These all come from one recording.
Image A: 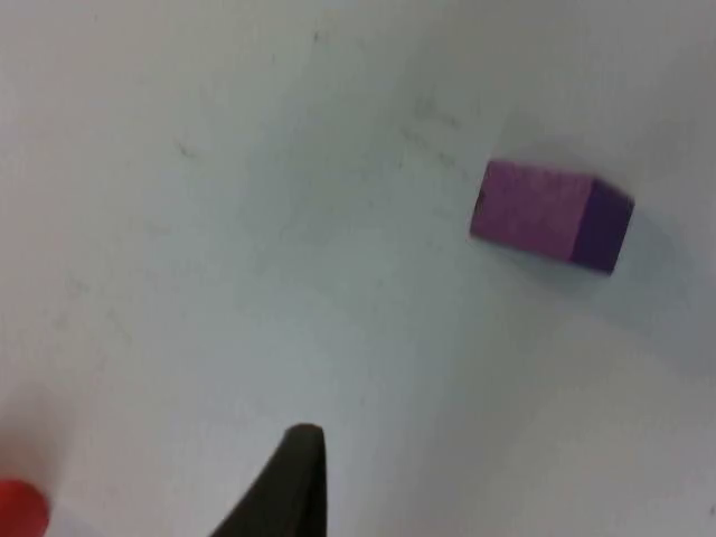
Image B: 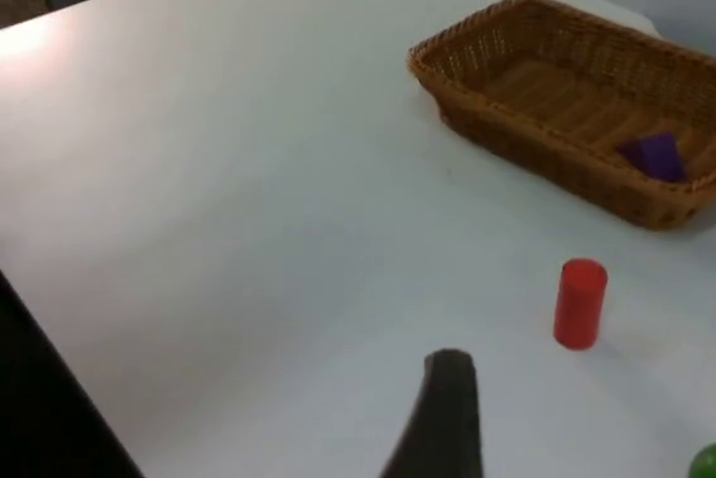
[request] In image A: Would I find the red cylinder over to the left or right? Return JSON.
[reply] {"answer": "left"}
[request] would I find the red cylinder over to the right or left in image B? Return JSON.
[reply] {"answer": "right"}
